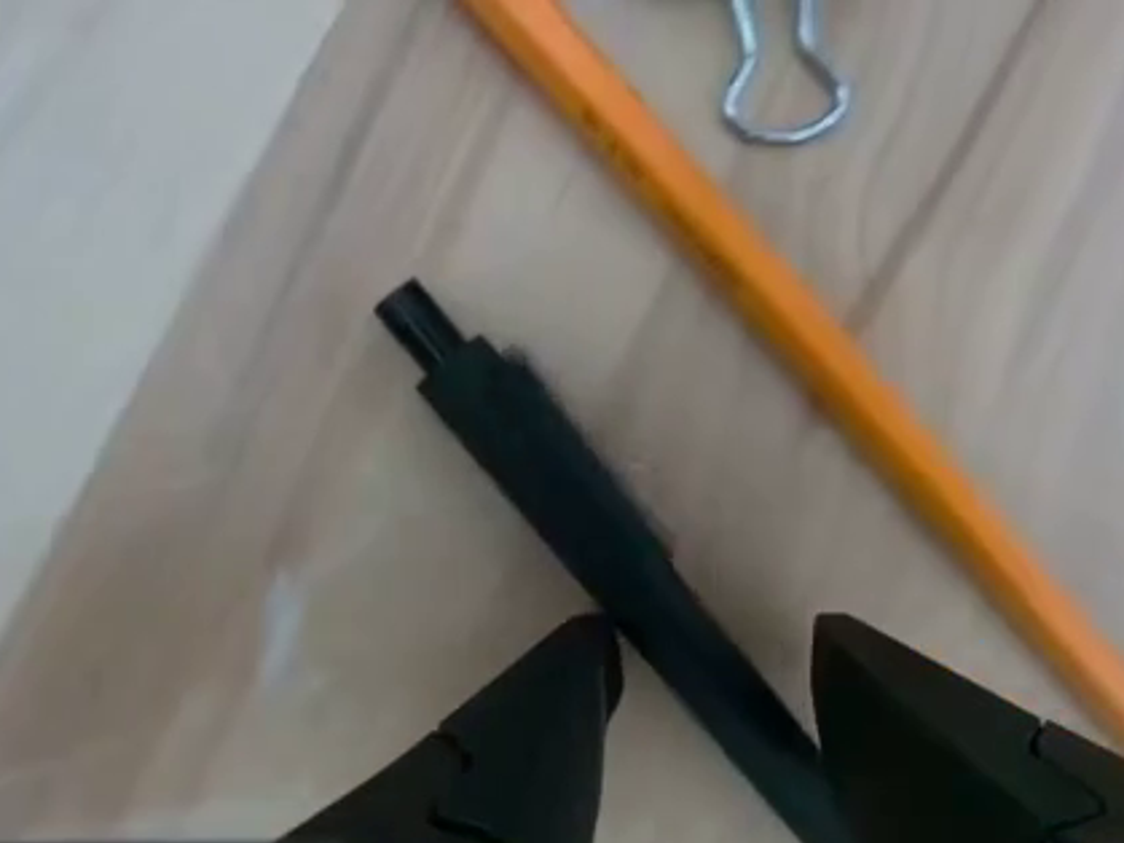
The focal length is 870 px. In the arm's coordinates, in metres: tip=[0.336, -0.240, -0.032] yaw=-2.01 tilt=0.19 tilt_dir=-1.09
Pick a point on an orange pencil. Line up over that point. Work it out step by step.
Orange pencil: pixel (824, 379)
Going straight down, the gripper lands at: (696, 645)
Error right in the picture ≈ 0.015 m
Error up in the picture ≈ 0.032 m
Picture right, in the arm's axes = (cos(yaw), sin(yaw)) = (cos(-2.01), sin(-2.01)) = (-0.425, -0.905)
Picture up, in the arm's axes = (-sin(yaw), cos(yaw)) = (0.905, -0.425)
Move = error right × picture right + error up × picture up = 0.015 × (-0.425, -0.905) + 0.032 × (0.905, -0.425) = (0.023, -0.027) m
Goal = tip + move = (0.336, -0.240) + (0.023, -0.027) = (0.359, -0.267) m
Length of the move = √(0.023² + (-0.027)²) = 0.035 m
Lined up to begin with (within 0.02 m)? 0.035 ≥ 0.02, so no
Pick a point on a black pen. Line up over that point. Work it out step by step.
Black pen: pixel (610, 540)
Going straight down, the gripper lands at: (696, 645)
Error right in the picture ≈ -0.011 m
Error up in the picture ≈ 0.015 m
Picture right, in the arm's axes = (cos(yaw), sin(yaw)) = (cos(-2.01), sin(-2.01)) = (-0.425, -0.905)
Picture up, in the arm's axes = (-sin(yaw), cos(yaw)) = (0.905, -0.425)
Move = error right × picture right + error up × picture up = -0.011 × (-0.425, -0.905) + 0.015 × (0.905, -0.425) = (0.018, 0.004) m
Goal = tip + move = (0.336, -0.240) + (0.018, 0.004) = (0.354, -0.236) m
Length of the move = √(0.018² + 0.004²) = 0.018 m
Lined up to begin with (within 0.02 m)? 0.018 < 0.02, so yes
